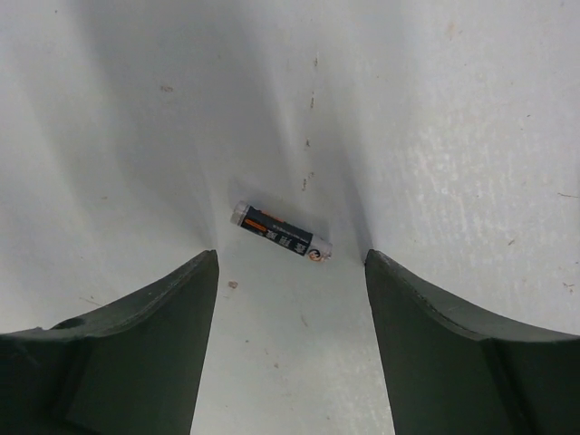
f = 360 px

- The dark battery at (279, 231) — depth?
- Approx. 14.8 cm.
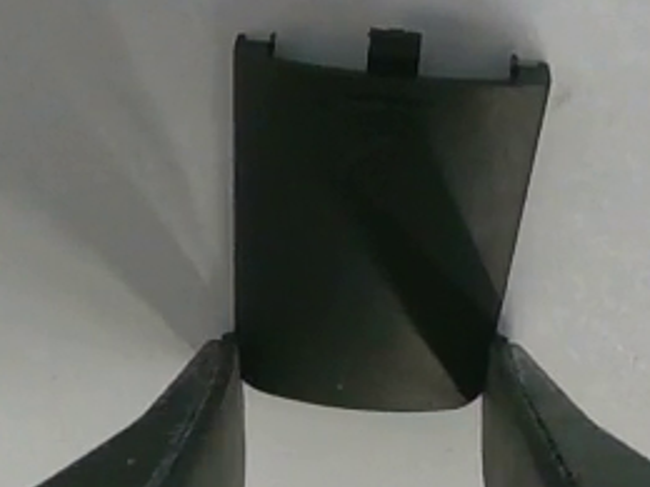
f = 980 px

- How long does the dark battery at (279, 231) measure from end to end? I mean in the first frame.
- Approx. 4.6 cm.
